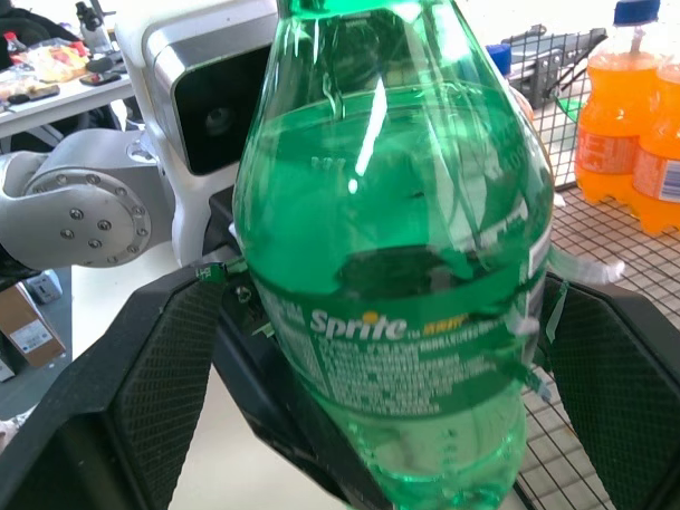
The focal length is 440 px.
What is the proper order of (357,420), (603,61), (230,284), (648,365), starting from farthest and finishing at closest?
(603,61) > (230,284) > (357,420) > (648,365)

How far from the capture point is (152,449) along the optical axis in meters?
0.06

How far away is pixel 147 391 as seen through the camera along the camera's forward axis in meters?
0.06

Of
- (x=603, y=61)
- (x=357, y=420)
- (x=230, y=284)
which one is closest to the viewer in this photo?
(x=357, y=420)

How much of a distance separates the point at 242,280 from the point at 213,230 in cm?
3.2

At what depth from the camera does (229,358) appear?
11.5cm

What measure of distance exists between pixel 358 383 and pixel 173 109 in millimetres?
75

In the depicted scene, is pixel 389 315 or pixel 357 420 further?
pixel 357 420

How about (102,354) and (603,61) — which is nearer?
(102,354)

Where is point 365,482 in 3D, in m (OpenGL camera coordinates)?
(0.006, -0.051, -0.098)

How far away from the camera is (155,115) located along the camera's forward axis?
12.0cm

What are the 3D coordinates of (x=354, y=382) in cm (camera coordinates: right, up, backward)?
(0.3, -2.2, -7.7)

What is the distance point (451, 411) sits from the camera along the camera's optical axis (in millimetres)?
81

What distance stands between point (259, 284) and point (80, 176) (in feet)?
0.46

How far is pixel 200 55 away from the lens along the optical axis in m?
0.10

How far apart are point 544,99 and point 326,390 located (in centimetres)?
62.2

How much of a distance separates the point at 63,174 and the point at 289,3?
0.15 metres

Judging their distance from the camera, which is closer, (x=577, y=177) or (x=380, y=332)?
(x=380, y=332)

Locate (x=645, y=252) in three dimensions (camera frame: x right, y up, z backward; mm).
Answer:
(229, 2, -326)

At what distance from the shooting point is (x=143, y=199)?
0.624 feet

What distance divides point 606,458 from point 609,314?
24 millimetres

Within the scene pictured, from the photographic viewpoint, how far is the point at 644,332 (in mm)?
65

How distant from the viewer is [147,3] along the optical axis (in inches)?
3.98
